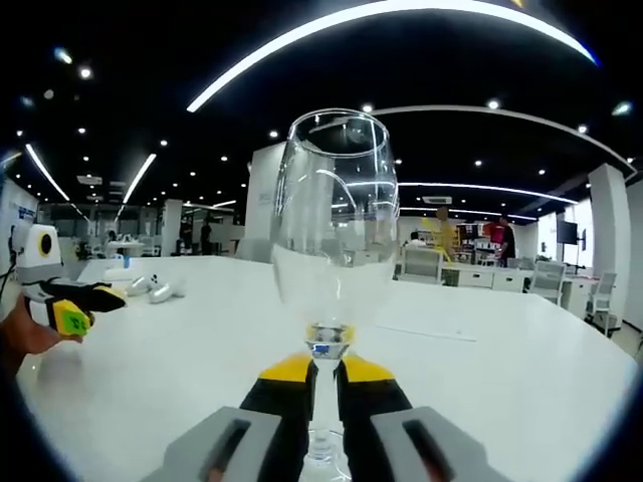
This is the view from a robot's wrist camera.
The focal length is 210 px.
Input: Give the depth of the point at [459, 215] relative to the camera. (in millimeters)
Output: I'd say 5050 millimeters.
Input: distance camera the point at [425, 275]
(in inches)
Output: Approximately 82 inches.
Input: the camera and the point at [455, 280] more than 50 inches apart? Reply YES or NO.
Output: YES
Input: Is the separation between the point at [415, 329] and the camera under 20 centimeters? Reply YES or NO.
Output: NO
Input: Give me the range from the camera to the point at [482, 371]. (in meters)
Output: It's roughly 0.22 meters from the lens.
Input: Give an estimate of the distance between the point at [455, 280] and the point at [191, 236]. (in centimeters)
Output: Around 721 centimeters, point to point.
